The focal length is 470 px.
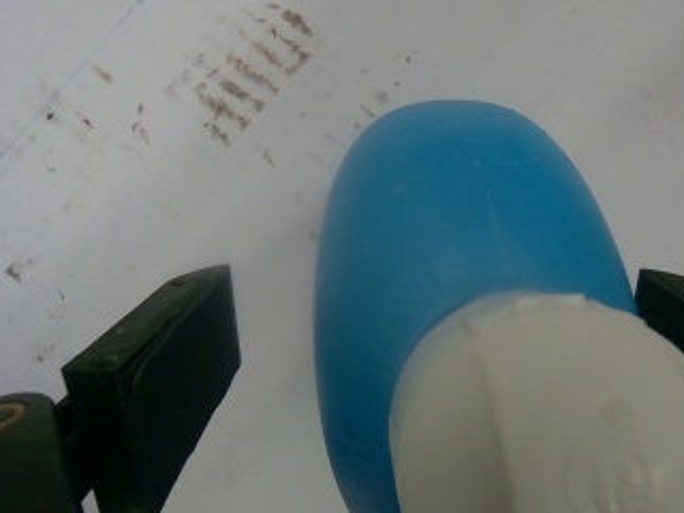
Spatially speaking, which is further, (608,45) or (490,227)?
(608,45)

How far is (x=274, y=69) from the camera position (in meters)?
0.229

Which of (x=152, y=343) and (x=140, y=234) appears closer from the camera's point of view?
(x=152, y=343)

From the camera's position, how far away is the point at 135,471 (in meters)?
0.067

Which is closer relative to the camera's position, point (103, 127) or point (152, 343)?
point (152, 343)

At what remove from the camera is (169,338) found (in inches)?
2.97

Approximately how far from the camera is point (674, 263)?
228 millimetres

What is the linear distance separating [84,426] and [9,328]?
0.689 ft

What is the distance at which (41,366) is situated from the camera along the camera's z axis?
0.775 ft

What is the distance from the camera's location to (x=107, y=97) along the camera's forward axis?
0.759 ft

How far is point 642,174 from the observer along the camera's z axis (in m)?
0.227

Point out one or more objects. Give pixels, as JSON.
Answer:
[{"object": "cap", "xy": [561, 411]}]

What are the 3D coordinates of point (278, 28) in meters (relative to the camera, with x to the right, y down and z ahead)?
(-0.030, -0.111, 0.228)

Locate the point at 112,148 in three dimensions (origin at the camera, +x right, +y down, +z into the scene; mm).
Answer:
(-109, -52, 232)

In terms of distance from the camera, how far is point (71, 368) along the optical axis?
0.065 meters

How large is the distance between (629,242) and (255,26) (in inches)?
8.56

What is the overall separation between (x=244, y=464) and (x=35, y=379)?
109 mm

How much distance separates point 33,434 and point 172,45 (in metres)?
0.214
